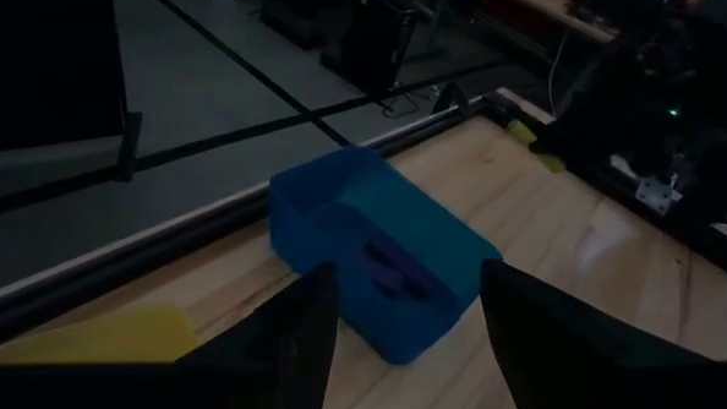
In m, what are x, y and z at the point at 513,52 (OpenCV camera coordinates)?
(1.396, -1.416, 3.643)

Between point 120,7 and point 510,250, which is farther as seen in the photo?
point 120,7

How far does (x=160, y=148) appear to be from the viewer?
5.427 feet

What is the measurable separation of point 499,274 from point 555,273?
41.0 cm

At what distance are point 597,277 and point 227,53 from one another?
8.048 feet

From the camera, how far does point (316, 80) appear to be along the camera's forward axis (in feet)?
8.104

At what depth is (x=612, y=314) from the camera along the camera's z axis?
1.401 feet

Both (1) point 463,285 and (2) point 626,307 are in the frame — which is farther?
(2) point 626,307

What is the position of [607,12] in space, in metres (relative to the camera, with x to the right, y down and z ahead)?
(1.549, -1.214, 2.458)

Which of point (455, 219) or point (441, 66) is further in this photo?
point (441, 66)

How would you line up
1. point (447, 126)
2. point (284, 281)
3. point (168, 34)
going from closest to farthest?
1. point (284, 281)
2. point (447, 126)
3. point (168, 34)

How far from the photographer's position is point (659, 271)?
514 mm

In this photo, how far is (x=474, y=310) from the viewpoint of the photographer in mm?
377

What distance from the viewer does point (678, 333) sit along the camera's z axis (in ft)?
1.425

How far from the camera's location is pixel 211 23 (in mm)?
2628

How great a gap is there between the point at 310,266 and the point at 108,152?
1576mm

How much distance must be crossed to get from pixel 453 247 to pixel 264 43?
2.639 m

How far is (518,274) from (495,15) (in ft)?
12.814

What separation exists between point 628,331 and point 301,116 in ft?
7.059

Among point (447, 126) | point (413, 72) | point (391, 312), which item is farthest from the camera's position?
point (413, 72)

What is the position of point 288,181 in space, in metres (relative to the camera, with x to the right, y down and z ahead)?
(-0.065, -0.020, 0.347)

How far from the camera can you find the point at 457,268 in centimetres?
37.6

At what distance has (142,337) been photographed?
0.742ft
